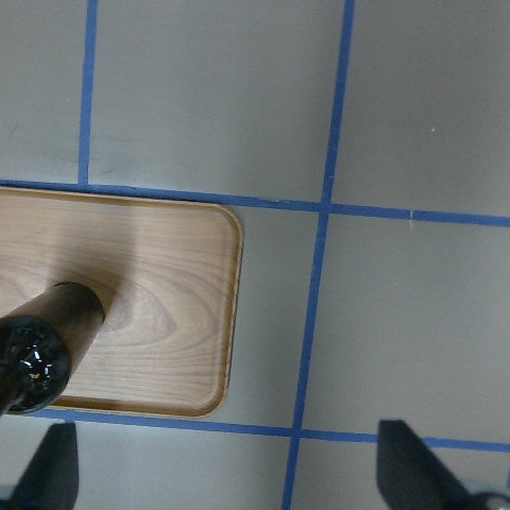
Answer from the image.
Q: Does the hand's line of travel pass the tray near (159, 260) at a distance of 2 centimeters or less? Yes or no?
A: no
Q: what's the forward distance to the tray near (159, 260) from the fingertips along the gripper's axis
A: 0.34 meters
